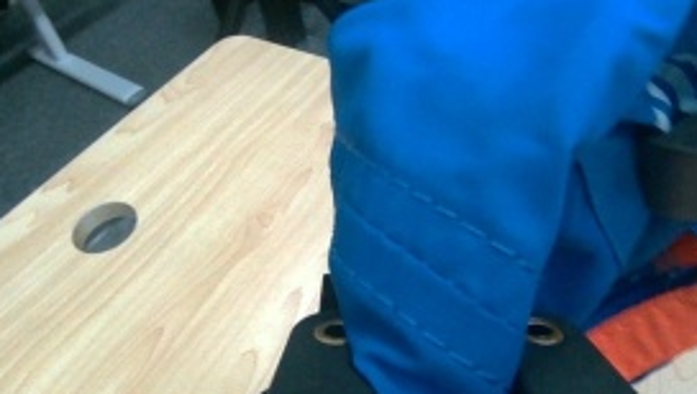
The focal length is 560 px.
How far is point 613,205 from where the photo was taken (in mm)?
87

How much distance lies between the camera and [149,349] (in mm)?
348

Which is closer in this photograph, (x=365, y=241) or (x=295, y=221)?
(x=365, y=241)

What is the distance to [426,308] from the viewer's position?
0.065 metres

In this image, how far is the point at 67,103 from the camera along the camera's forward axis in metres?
1.582

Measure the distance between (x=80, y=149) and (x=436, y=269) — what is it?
154.6 centimetres

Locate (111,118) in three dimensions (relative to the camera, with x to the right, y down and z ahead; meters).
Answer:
(-0.637, -0.208, 1.511)

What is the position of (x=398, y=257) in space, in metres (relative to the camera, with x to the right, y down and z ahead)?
(0.006, 0.007, 0.066)

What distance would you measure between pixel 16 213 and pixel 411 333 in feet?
1.521

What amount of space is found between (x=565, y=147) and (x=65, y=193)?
0.465 metres

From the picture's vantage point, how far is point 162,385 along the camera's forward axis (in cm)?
33.1

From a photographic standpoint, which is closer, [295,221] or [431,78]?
[431,78]

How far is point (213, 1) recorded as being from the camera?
1468 millimetres

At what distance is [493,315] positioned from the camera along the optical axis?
63 mm

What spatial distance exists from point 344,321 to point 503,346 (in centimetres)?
2.1

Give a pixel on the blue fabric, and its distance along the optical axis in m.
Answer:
(503, 111), 0.063 m

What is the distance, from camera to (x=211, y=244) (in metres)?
0.399

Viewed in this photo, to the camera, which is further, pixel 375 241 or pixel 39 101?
pixel 39 101
